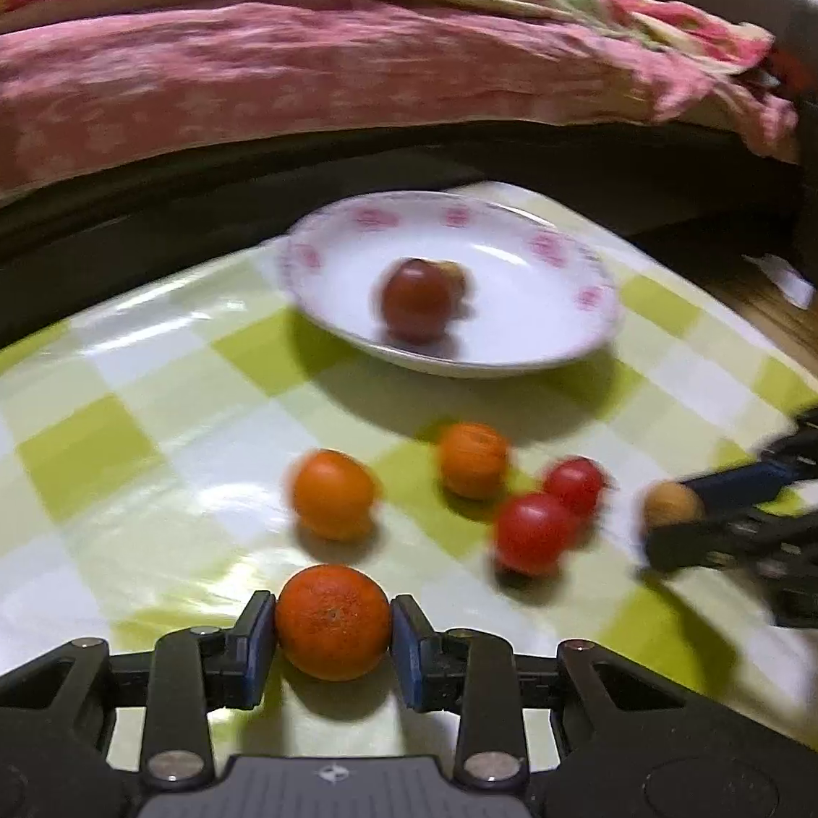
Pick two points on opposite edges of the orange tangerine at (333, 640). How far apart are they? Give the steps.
Real size ≈ 3.2 cm
Opposite edges: (333, 565), (333, 682)
Apparent size = 682 − 565 = 117 px
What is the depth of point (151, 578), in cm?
18.2
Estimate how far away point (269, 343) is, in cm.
26.8
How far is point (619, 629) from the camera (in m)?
0.169
